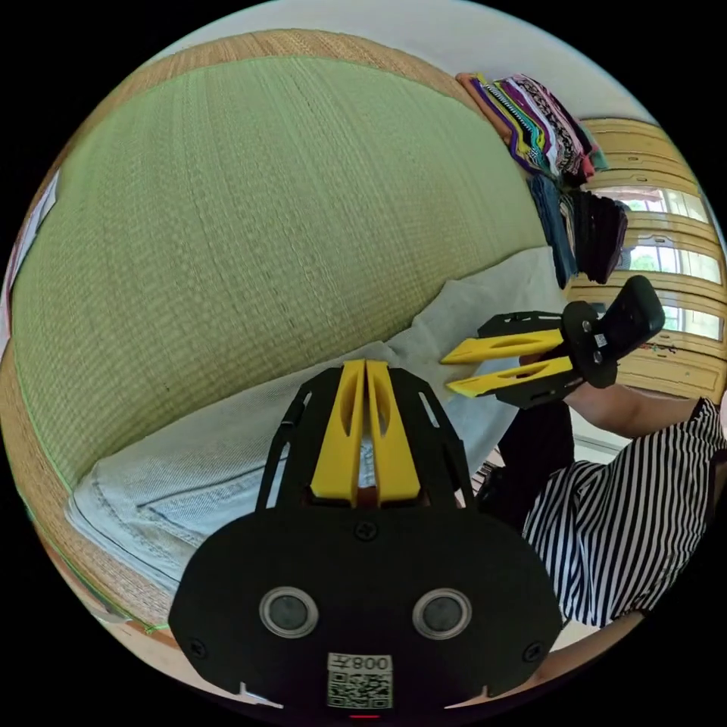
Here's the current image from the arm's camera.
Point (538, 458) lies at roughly 40.3 centimetres from the camera.
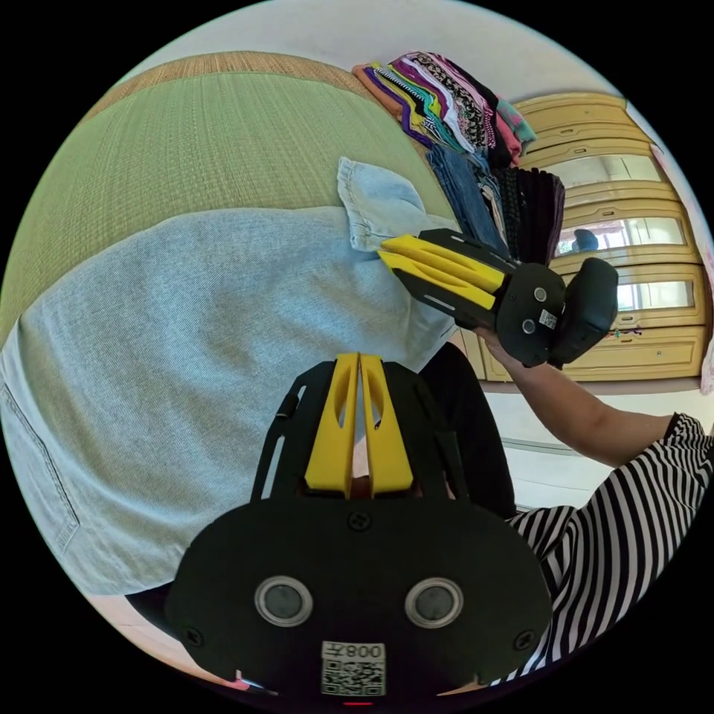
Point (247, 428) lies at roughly 15.5 centimetres from the camera.
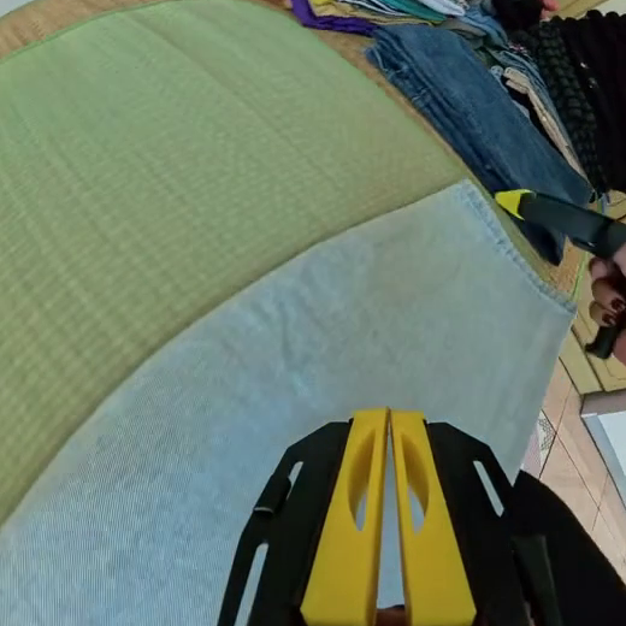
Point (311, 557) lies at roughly 6.2 centimetres from the camera.
